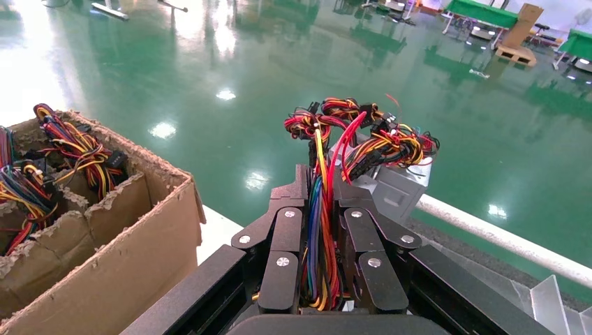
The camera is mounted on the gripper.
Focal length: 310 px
Going straight from the surface at [305, 36] to the surface at [176, 125] covers 2.44 metres.
The camera sees the surface at [176, 125] at a depth of 2.02 metres.
The distance from the camera to the surface at [305, 36] is 3.82 metres.
Measured in 3D, the distance from the surface at [241, 151] to the surface at [311, 44] is 2.27 metres.
The estimated depth of the surface at [336, 37] from the camera is 4.03 metres.
